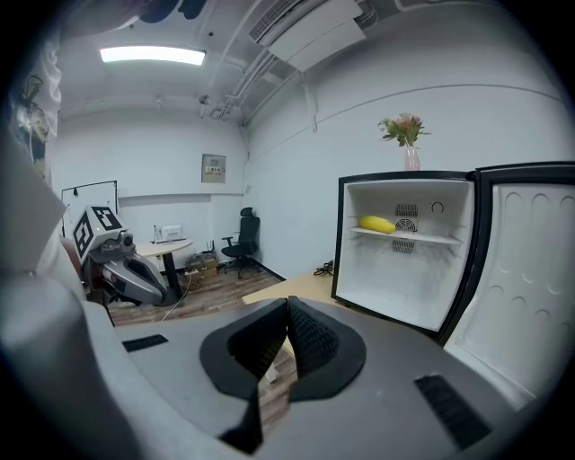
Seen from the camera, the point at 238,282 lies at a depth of 2.1m.
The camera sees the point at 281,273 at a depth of 2.1m.
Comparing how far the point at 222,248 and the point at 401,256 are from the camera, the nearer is the point at 401,256.
